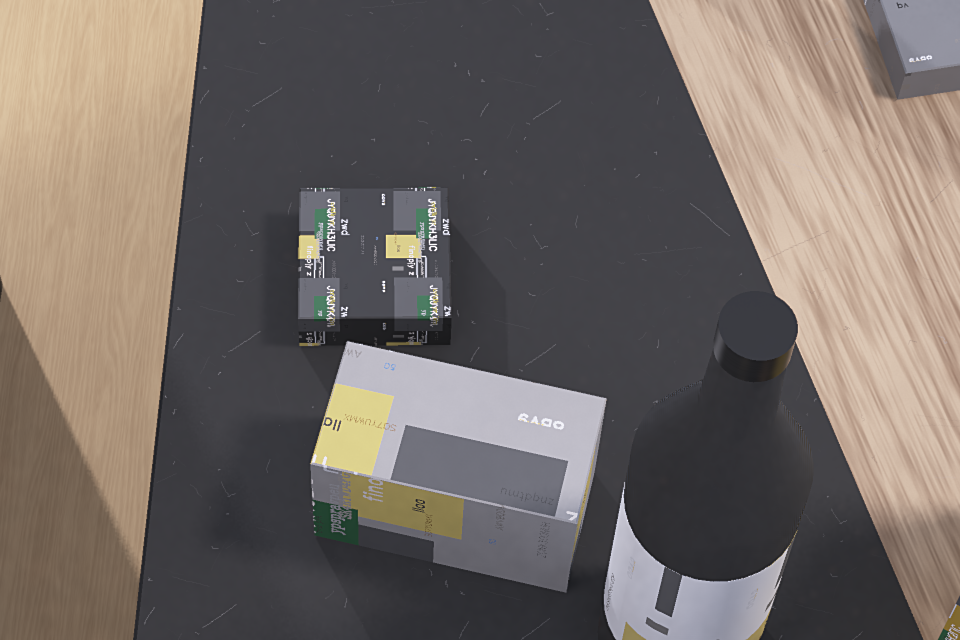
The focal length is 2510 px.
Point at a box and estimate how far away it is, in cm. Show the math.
Pixel: (374, 266)
Edge pixels: (299, 267), (450, 267)
Apparent span = 450 − 299 = 151 px
Real span ≈ 7.6 cm
Distance from the camera = focal length × real span / apparent span = 2510 × 7.6 / 151 = 126.3 cm
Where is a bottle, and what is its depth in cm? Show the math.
Pixel: (713, 491)
Edge pixels: (630, 456), (809, 490)
Apparent span = √((809 − 630)² + (490 − 456)²) = 182 px
Real span ≈ 7.4 cm
Distance from the camera = focal length × real span / apparent span = 2510 × 7.4 / 182 = 102.1 cm
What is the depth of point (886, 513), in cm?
123.6
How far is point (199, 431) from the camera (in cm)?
124.7
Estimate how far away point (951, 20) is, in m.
1.355
